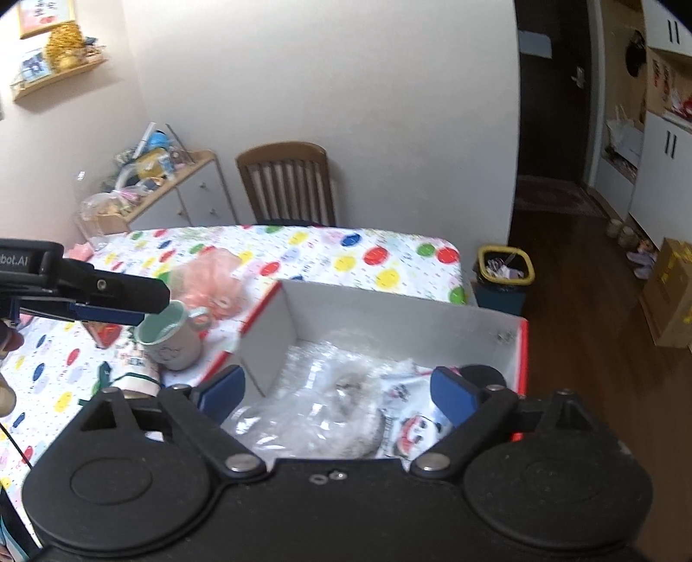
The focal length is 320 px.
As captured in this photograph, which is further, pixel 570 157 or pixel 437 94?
pixel 570 157

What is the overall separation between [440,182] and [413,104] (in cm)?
33.1

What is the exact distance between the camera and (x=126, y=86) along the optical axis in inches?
40.49

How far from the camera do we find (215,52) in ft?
3.188

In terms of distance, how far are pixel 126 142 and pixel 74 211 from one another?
0.423m

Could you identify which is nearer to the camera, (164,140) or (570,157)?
(164,140)

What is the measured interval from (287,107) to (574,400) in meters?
1.319

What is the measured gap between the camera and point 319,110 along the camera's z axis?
109.4cm

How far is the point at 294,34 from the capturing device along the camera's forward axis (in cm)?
89.1

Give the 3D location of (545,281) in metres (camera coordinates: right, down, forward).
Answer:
(1.088, -0.074, 1.460)

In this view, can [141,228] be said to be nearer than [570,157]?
Yes

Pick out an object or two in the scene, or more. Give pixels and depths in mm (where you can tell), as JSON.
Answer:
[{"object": "pink mesh puff", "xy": [212, 276]}, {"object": "pale green mug", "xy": [172, 341], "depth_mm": 385}, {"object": "bin", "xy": [506, 269], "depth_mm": 1214}, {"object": "panda-print pack", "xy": [414, 432], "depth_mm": 252}, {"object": "wooden chair", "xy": [287, 184], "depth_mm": 1331}]

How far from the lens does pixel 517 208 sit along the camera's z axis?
6.603ft

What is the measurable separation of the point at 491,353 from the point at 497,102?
40.60 inches

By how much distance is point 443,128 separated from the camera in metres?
1.029

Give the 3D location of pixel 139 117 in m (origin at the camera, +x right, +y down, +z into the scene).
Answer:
(-0.970, -0.857, 1.157)

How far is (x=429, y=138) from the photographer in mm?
1074

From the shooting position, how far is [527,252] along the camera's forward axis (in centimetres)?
165.5
